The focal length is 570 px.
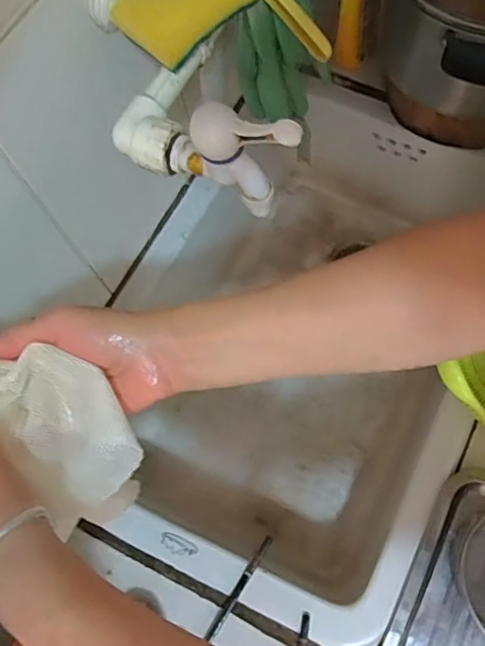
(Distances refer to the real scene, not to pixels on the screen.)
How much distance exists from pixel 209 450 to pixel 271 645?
28.5cm

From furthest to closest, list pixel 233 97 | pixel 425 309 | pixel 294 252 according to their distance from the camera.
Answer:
pixel 294 252 → pixel 233 97 → pixel 425 309

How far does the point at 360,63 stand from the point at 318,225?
0.757ft

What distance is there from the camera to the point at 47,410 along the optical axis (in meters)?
0.37

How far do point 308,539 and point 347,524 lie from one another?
0.05 m

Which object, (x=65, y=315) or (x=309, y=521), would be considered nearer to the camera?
(x=65, y=315)

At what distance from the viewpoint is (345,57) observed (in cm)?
72.1

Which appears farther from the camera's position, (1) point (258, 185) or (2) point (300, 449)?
(2) point (300, 449)

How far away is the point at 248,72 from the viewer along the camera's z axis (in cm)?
51.2

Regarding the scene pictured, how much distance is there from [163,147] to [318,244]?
480 mm

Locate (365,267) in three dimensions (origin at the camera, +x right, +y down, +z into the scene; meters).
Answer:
(0.072, -0.032, 0.323)

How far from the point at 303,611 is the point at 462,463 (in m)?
0.20

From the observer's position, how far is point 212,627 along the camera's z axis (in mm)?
507

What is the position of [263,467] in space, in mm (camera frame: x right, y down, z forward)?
(29, 188, 730)

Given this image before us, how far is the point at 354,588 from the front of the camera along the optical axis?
0.65m

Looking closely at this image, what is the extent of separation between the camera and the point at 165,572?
53.5 cm

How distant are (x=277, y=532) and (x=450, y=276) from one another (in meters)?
0.49

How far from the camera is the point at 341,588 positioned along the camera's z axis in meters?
0.66

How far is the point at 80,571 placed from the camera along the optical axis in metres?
0.29

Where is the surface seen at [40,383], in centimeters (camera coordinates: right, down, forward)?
(-12.8, 3.9, 37.7)

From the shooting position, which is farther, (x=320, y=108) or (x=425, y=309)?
(x=320, y=108)

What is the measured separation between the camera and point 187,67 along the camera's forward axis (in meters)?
0.43

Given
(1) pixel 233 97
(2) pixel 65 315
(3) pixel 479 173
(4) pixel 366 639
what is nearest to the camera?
(2) pixel 65 315
